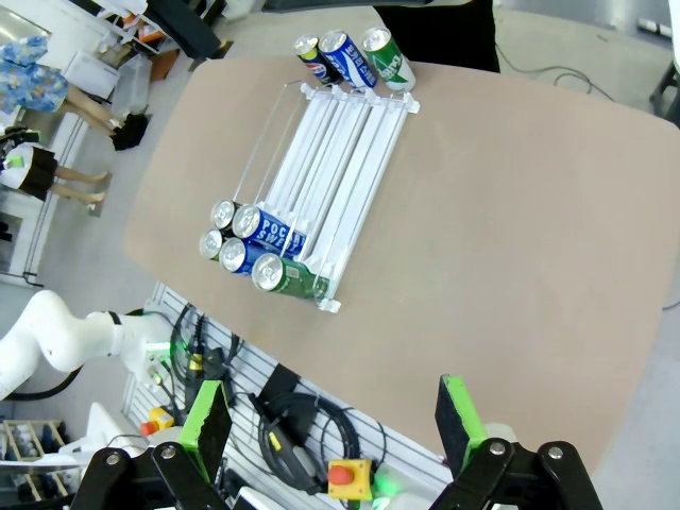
Which one's further back, the rack at pixel (340, 159) or the surface at (113, 100)?
(A) the rack at pixel (340, 159)
(B) the surface at (113, 100)
Answer:
B
what's the real distance the rack at pixel (340, 159) to the red stop button at pixel (342, 474)
(A) 0.563 m
(B) 0.275 m
Answer:
A
Would you say the red stop button at pixel (342, 474) lies more than 0.92 m from where the camera is?
(A) Yes
(B) No
Answer:
B
